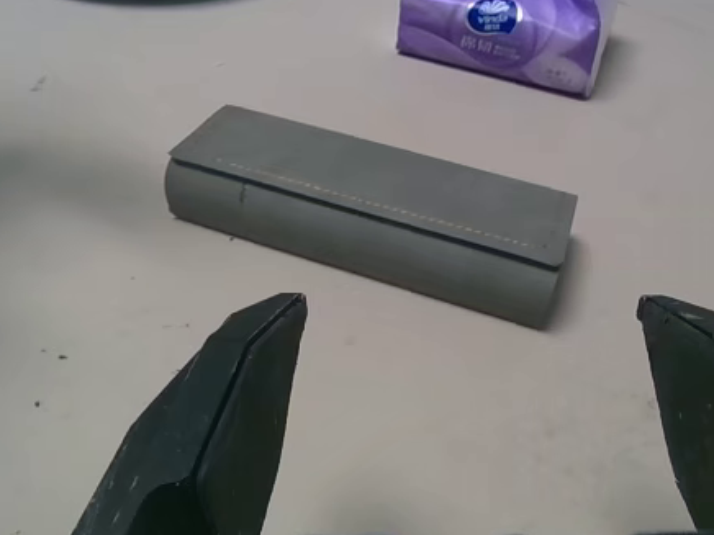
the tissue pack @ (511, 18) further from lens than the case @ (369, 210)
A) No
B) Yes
B
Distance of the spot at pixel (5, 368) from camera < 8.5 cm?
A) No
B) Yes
A
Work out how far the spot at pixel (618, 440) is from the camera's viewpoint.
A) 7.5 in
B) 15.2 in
A
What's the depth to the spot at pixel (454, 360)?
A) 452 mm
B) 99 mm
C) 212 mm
C
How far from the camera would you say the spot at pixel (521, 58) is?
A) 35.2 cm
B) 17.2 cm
A
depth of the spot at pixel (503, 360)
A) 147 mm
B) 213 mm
B
